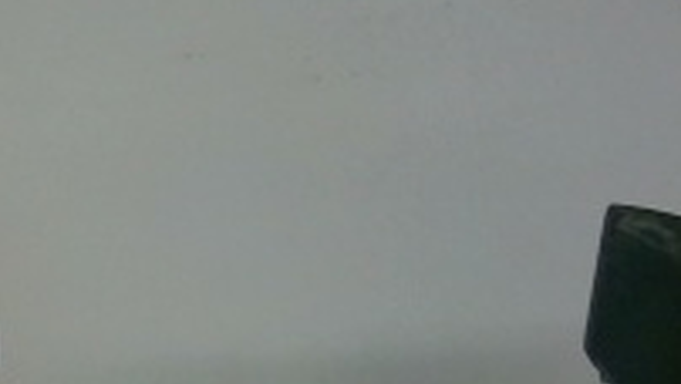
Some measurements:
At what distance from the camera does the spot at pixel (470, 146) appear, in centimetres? 22.4 cm
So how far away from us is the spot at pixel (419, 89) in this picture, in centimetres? 24.3 cm
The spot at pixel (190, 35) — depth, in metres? 0.277 m
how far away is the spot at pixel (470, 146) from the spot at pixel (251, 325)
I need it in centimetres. 8.4 cm
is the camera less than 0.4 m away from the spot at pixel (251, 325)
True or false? True
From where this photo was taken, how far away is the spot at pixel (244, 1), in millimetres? 287 mm
